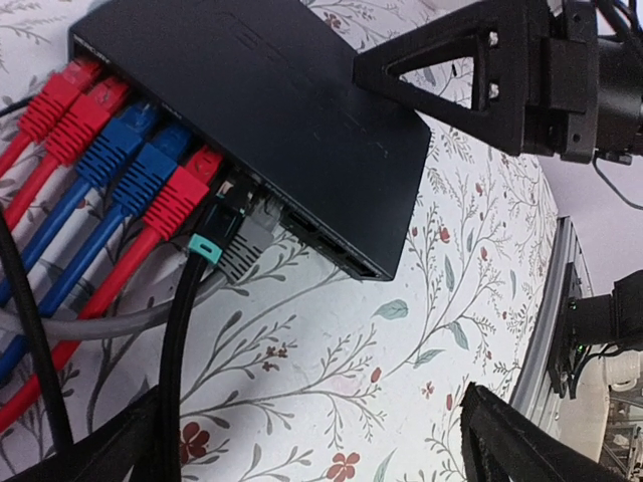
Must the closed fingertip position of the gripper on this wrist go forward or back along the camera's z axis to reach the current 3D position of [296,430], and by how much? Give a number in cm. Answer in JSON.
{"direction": "forward", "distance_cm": 3.2}

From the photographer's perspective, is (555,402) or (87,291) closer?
(87,291)

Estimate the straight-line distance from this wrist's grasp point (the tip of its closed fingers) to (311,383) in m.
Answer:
0.043

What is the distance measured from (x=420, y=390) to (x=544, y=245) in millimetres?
290

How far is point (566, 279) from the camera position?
1.243 feet

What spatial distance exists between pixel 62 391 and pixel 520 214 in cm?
38.6

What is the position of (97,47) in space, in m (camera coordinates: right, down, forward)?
(-0.074, -0.063, 0.086)

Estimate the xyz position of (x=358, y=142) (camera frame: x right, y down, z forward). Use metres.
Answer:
(0.017, -0.041, 0.144)

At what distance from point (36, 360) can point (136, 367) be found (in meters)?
0.034

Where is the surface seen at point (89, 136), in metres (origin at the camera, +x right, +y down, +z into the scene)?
(-0.075, -0.033, 0.092)

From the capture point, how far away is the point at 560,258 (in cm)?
38.7

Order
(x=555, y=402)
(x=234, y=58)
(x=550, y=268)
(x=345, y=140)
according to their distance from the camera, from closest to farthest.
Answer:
(x=234, y=58), (x=345, y=140), (x=555, y=402), (x=550, y=268)

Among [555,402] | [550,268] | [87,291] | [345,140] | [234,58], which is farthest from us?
[550,268]

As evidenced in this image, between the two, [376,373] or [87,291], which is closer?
[87,291]

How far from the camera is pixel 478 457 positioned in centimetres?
7.8

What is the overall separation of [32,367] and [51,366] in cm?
1.1

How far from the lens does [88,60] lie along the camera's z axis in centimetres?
9.3

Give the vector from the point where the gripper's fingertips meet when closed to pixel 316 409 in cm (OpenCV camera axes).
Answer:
(-0.1, 2.2, 4.0)

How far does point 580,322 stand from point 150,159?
0.453m

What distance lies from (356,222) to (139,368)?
97 mm

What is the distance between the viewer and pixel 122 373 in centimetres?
9.4

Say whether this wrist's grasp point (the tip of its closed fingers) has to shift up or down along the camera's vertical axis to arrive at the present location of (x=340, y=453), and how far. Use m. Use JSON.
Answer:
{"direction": "down", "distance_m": 0.047}

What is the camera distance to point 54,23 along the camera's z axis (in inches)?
3.83

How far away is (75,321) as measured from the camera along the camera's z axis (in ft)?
0.272

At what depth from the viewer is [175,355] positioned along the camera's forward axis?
0.090 metres

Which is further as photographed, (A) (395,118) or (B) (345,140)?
(A) (395,118)

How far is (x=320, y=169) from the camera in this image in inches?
5.05
